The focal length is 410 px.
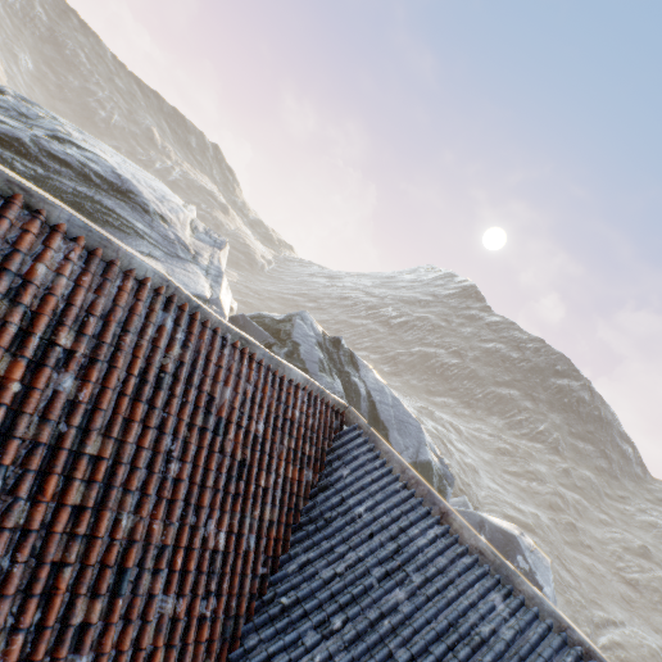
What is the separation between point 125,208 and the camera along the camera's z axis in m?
19.2

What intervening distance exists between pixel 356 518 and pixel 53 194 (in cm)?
1811

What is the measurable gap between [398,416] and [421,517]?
692 inches

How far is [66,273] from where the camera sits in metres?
4.03

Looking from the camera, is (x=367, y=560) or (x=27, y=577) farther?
(x=367, y=560)

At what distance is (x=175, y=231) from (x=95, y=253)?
17.9 m

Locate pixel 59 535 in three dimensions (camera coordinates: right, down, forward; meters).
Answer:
(-2.26, 1.73, 3.42)

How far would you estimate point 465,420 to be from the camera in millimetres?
76810

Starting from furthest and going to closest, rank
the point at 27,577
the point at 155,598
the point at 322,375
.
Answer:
the point at 322,375 → the point at 155,598 → the point at 27,577

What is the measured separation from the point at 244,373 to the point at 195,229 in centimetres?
1945

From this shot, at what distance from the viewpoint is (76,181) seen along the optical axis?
18.3 metres

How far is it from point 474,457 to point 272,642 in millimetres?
60061

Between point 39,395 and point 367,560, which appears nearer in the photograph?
point 39,395

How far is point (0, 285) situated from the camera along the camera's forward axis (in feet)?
11.7

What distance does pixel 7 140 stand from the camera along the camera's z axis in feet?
55.8

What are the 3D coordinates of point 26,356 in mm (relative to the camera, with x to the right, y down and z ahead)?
(-2563, 231, 3572)

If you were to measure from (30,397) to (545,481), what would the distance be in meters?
73.4

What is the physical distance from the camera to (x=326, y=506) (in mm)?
6252

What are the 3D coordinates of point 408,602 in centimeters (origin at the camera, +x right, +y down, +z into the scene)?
(101, 354, 505)

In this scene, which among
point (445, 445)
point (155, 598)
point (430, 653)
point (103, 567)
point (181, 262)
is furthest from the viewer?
point (445, 445)

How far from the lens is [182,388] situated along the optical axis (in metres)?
4.91

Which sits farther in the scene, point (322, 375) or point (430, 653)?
point (322, 375)

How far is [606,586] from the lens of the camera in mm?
43539
